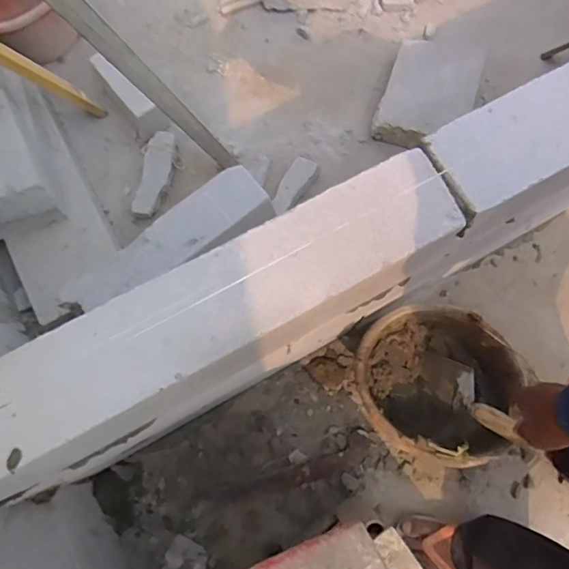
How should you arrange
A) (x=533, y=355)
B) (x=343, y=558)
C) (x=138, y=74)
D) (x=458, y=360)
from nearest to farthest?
(x=343, y=558) → (x=138, y=74) → (x=458, y=360) → (x=533, y=355)

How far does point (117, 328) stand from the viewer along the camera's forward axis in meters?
0.455

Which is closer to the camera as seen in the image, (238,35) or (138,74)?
(138,74)

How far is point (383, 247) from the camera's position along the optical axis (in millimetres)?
482

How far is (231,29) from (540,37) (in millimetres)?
804

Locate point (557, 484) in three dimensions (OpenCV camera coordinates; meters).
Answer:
(0.560, 0.410, 1.012)

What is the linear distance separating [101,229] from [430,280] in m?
0.737

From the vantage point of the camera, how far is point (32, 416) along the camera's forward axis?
43.9 cm

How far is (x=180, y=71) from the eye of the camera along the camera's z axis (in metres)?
1.213

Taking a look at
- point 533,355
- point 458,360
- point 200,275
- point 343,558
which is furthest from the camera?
point 533,355

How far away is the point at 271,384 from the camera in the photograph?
1055mm

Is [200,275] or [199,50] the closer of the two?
[200,275]

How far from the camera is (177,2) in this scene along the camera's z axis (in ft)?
4.318

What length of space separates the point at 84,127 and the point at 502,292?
1.069 meters

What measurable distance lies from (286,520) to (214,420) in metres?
0.244

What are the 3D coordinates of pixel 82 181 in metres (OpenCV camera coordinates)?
(-0.457, -0.233, 1.111)

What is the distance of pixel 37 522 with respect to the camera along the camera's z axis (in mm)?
728

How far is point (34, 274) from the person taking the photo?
1.049 m

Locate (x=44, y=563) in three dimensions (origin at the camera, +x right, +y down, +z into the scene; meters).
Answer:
(-0.337, 0.390, 0.690)

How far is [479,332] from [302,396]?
382 millimetres

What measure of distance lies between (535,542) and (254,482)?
0.511 metres

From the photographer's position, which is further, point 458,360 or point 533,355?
point 533,355

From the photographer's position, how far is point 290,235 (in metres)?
0.480
